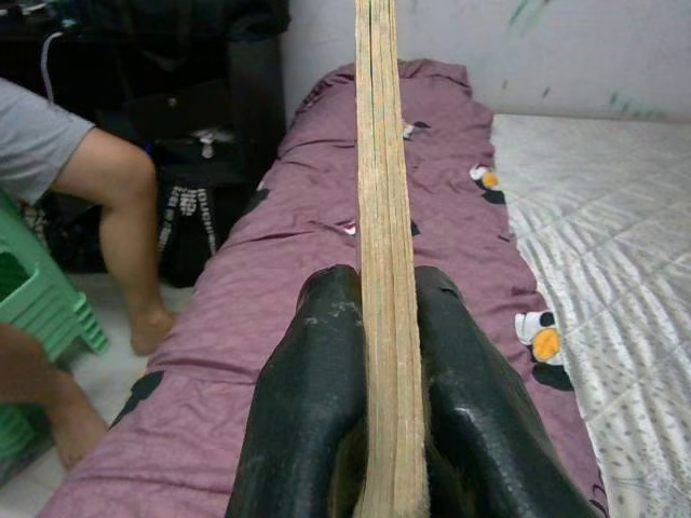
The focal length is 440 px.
camera depth of the point at (537, 236) (inches) ... 31
excess range of the point at (100, 144) relative to the point at (631, 311) (inches) ... 9
camera range to the point at (570, 206) (inches) ... 34
